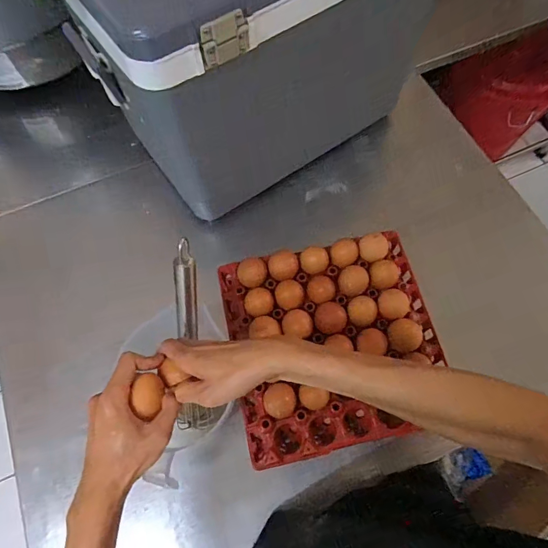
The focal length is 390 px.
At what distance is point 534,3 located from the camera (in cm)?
122.1

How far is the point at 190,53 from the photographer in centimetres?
41.6

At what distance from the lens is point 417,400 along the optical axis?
35.2cm

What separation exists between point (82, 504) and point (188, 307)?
0.705 ft

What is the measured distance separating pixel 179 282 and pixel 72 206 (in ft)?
1.706

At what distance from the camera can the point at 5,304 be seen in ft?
2.291

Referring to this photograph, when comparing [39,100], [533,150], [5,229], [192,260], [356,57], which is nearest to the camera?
[192,260]

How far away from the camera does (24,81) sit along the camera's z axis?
81.7 cm

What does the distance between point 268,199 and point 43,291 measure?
46.5cm

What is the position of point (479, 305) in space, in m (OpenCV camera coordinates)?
(0.323, 0.050, 0.618)

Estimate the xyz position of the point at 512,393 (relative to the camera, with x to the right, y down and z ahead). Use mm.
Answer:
(203, 101, 334)

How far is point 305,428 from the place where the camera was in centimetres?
51.2

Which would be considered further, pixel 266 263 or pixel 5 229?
pixel 5 229

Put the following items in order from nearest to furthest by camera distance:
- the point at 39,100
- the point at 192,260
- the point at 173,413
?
the point at 173,413, the point at 192,260, the point at 39,100

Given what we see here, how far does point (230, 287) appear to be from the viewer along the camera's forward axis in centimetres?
60.8

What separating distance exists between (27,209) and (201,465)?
1.918 feet

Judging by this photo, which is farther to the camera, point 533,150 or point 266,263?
point 533,150

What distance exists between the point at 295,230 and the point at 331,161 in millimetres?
150

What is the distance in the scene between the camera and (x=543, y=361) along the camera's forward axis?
21.15 inches

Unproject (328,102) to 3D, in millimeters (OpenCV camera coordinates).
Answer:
(100, -311, 714)

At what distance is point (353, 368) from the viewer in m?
0.368

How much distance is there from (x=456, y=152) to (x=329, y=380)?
61.8 cm

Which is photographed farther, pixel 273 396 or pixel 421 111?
pixel 421 111
